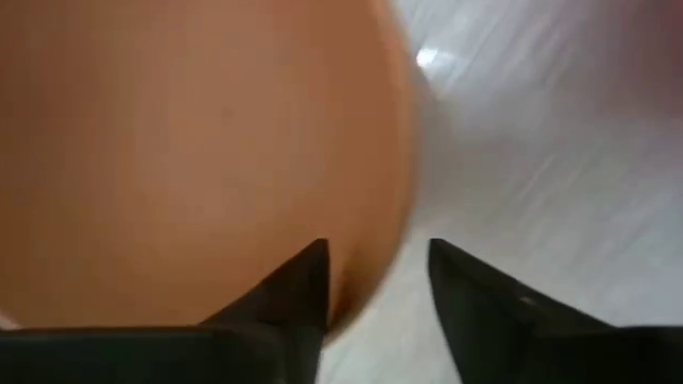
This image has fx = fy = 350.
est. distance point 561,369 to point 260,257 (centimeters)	11.6
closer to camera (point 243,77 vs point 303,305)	point 303,305
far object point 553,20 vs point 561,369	point 553,20
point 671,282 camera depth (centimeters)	11.2
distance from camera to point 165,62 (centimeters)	15.3
